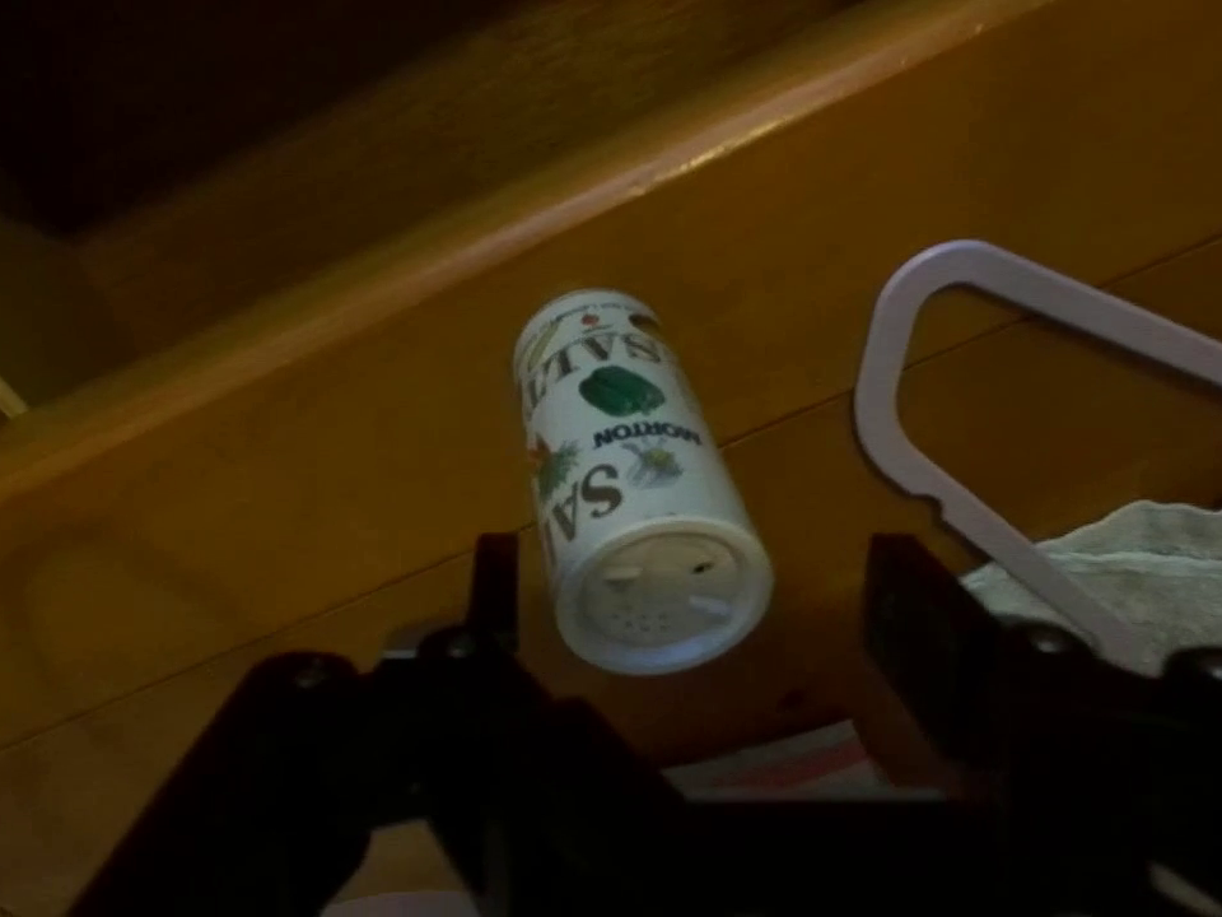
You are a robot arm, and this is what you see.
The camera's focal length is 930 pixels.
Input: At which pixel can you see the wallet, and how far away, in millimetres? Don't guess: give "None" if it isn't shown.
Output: None
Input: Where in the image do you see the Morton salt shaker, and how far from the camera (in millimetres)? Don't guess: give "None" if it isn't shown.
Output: (642, 471), 166 mm
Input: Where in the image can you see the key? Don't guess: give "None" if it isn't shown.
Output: None
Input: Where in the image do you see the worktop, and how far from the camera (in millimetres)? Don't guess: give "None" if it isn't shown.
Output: (279, 508), 265 mm
